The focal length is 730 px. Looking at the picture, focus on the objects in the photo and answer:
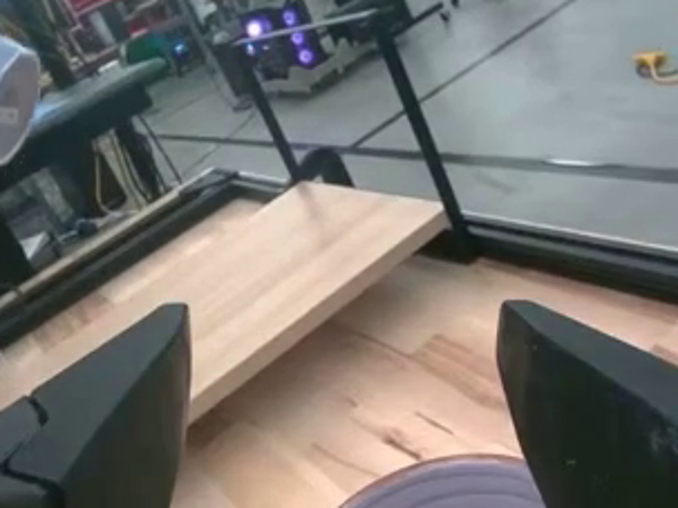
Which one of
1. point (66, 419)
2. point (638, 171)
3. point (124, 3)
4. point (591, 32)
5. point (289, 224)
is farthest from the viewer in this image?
point (124, 3)

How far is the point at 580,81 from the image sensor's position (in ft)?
9.990

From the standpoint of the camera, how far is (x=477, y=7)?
4.647m

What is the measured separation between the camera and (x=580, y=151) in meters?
2.526

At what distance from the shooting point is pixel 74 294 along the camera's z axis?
2.475 feet

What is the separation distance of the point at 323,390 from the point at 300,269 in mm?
87

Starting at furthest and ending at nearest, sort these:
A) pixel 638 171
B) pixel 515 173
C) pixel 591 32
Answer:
pixel 591 32
pixel 515 173
pixel 638 171

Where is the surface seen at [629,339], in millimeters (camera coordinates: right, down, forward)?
(142, 41, 375)

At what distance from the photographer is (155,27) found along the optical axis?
442.0 cm

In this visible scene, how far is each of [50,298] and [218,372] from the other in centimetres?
40.5

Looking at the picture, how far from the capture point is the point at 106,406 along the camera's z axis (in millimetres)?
71

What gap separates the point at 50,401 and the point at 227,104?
4952 millimetres

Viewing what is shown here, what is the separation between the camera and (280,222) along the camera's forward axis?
1.906 ft

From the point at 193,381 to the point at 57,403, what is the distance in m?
0.356

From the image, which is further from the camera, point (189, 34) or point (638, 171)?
point (189, 34)

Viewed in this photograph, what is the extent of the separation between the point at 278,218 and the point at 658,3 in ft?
11.260

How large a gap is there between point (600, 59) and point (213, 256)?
117.13 inches

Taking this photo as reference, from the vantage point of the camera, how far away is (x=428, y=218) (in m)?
0.475

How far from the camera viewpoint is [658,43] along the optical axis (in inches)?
119.61

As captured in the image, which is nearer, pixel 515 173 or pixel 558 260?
pixel 558 260

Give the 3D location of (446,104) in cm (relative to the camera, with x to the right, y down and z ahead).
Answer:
(50.4, -71.8, 347.9)

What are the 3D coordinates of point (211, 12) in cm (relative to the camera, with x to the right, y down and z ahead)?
(-80.8, -152.4, 443.2)

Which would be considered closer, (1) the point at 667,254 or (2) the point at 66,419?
(2) the point at 66,419
